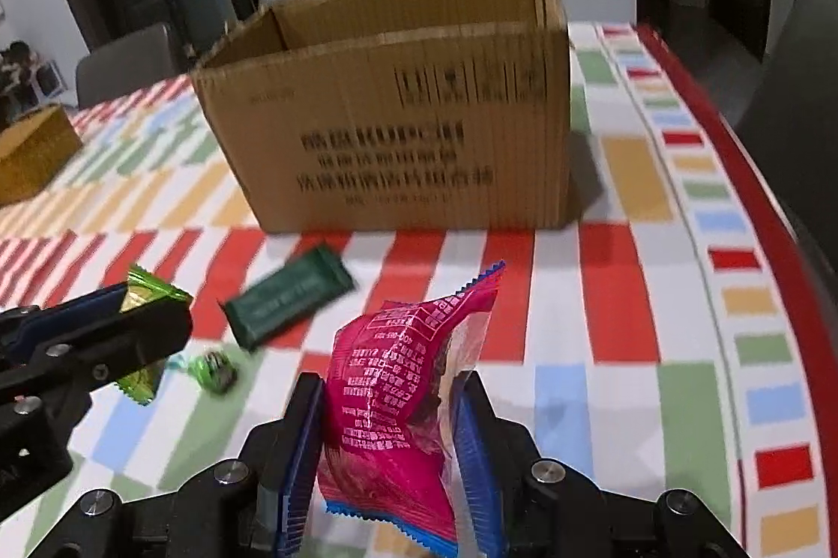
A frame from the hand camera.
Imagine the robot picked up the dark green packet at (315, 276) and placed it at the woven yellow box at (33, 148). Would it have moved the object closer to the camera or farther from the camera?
Farther.
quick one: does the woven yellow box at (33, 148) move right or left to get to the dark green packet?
Right.
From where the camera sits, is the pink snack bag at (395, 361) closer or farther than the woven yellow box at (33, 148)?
Closer.
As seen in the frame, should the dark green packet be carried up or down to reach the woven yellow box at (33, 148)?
Up.
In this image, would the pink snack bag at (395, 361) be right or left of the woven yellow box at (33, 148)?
Right.
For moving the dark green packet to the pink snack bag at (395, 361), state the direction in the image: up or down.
Down.
